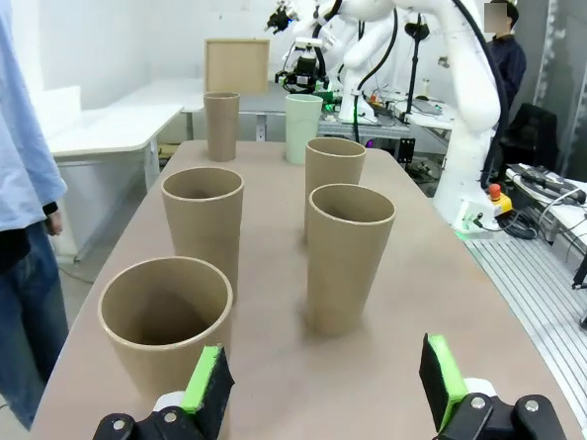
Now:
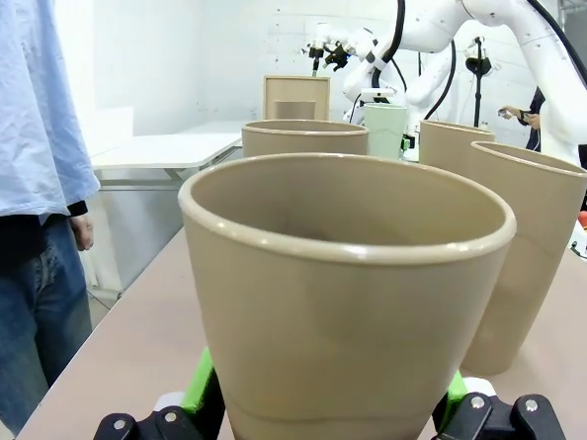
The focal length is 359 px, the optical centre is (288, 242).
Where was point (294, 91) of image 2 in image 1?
[235, 54]
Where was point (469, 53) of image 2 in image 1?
[409, 19]
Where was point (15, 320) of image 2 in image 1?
[7, 307]
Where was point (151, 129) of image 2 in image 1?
[97, 94]
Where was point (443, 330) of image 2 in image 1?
[220, 338]
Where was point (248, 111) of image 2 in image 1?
[193, 65]
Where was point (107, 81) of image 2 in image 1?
[54, 55]
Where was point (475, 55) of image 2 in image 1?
[415, 21]
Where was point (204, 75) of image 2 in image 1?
[148, 34]
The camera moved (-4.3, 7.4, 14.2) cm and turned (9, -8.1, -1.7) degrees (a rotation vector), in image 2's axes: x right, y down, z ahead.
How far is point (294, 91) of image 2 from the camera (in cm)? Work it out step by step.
In image 1: (235, 54)
Lens distortion: too large to triangulate
Depth by eye ≈ 209.9 cm
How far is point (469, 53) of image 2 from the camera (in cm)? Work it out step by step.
In image 1: (409, 19)
Lens distortion: too large to triangulate
Depth by eye ≈ 171.6 cm
